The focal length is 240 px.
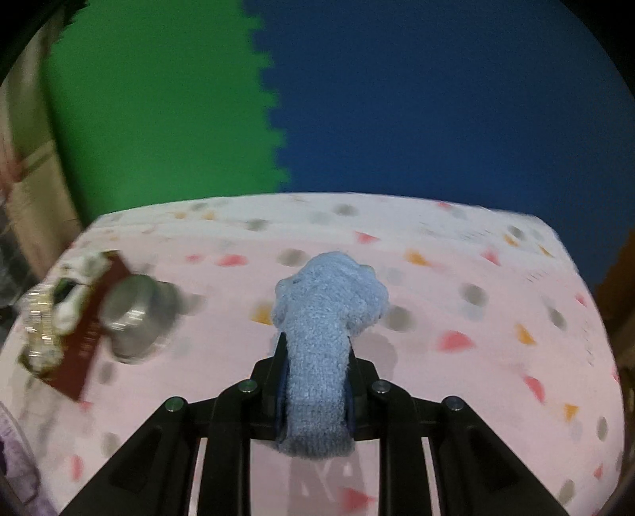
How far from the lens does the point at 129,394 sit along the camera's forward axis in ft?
0.597

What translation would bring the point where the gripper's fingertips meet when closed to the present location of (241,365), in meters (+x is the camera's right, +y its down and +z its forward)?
(-0.069, 0.050, 0.081)

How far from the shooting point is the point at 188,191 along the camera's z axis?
46.8cm

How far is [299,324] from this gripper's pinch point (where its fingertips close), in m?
0.037

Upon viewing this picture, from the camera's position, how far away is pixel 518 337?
191mm

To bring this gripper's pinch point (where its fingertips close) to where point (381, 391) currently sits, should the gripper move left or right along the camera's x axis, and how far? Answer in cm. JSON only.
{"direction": "right", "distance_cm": 2.1}

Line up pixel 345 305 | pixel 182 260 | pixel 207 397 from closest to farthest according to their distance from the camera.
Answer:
pixel 345 305 < pixel 207 397 < pixel 182 260

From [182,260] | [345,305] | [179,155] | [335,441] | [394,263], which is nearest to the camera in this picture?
[335,441]

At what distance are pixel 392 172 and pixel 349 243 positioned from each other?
169 millimetres

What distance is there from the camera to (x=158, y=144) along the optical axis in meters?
0.397

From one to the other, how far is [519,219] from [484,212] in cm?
9.1

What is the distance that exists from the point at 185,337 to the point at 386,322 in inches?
8.43

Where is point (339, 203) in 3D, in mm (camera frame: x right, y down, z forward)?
(43, -115, 389)

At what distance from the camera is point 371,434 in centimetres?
6.4

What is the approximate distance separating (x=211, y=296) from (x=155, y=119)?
1.378ft

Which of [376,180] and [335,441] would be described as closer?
[335,441]

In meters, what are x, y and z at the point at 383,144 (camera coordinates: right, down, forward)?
(0.115, -0.212, 0.347)

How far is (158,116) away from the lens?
35.1 centimetres

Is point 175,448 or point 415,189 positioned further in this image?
point 415,189

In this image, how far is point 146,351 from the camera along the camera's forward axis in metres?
0.218

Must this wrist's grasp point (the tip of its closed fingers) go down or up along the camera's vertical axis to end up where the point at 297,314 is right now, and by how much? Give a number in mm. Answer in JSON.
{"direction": "up", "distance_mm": 19}

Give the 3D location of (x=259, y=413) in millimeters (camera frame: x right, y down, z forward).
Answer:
(-17, 44, 66)

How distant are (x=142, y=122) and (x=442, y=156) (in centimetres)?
61.1

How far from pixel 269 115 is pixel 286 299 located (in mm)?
373

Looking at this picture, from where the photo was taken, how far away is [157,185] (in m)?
0.467

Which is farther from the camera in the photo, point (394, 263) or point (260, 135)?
point (260, 135)

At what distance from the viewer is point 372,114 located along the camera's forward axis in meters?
0.317
